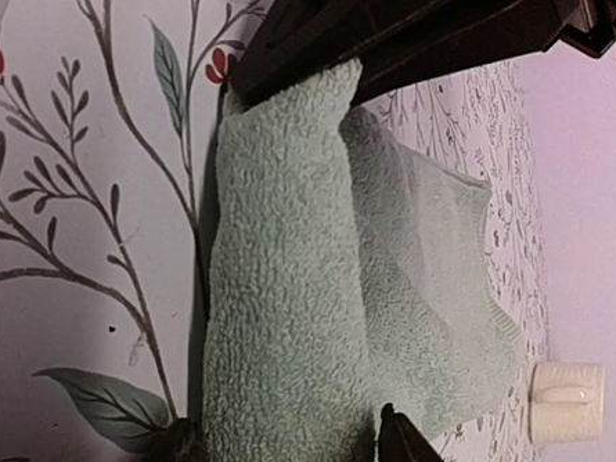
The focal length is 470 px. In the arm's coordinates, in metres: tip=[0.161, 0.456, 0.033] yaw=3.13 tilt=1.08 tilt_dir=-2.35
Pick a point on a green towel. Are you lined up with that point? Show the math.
Green towel: pixel (353, 306)
Going straight down, the gripper lands at: (289, 437)
Offset right in the image ≈ 0.009 m
Offset up in the image ≈ 0.028 m
Image right, in the arm's axes = (cos(yaw), sin(yaw)) = (cos(3.13), sin(3.13)) = (-1.000, 0.012)
Image up, in the arm's axes = (-sin(yaw), cos(yaw)) = (-0.012, -1.000)
Move = offset right × image right + offset up × image up = 0.009 × (-1.000, 0.012) + 0.028 × (-0.012, -1.000) = (-0.009, -0.028) m
Target = tip + move = (0.161, 0.456) + (-0.009, -0.028) = (0.152, 0.428) m
Distance to move = √((-0.009)² + (-0.028)²) = 0.029 m
Lined up (within 0.02 m)? 0.029 ≥ 0.02, so no
